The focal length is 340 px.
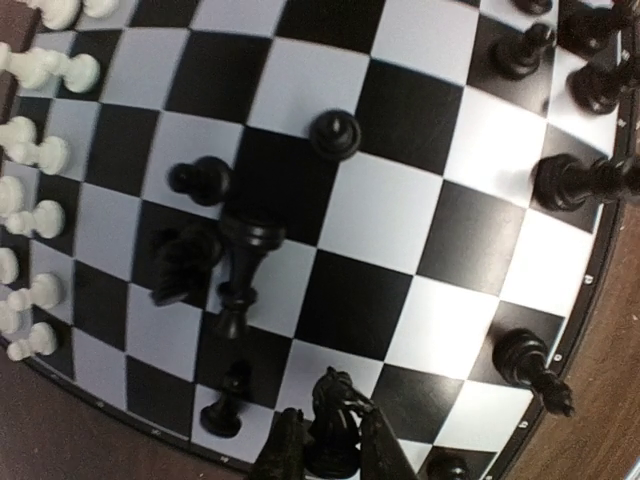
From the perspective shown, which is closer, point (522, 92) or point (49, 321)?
point (522, 92)

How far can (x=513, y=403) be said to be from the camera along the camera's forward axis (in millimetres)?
109

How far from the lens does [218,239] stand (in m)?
0.102

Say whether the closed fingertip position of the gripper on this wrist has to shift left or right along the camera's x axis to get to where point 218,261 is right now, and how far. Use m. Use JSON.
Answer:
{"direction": "left", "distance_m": 0.037}

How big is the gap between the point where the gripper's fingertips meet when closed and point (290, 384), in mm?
25

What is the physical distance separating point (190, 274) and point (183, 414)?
6.3cm

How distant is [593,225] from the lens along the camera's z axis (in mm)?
97

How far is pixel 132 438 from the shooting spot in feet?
0.469

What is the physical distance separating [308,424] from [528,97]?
13.8cm

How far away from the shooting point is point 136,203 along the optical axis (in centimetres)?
10.6

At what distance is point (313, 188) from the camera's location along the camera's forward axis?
10.1 cm

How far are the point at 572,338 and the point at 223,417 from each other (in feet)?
0.437

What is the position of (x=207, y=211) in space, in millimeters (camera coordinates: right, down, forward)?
(-40, -12, 104)

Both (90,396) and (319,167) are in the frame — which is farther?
(90,396)

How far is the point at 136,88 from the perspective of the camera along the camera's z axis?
0.099 meters

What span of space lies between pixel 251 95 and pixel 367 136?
0.129ft

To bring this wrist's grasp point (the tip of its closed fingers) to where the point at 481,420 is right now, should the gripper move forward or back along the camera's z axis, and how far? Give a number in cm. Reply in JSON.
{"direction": "forward", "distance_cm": 1.7}

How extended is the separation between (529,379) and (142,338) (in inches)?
5.48

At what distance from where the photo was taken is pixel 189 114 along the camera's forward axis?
0.100 metres

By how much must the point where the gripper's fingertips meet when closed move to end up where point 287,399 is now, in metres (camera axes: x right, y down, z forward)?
(-0.016, 0.001, 0.020)

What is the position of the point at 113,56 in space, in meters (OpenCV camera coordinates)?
(-0.084, -0.075, 0.097)

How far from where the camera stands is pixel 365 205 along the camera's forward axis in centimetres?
10.1

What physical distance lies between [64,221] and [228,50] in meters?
0.094

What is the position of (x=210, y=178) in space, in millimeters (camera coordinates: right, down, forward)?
(-35, -21, 94)
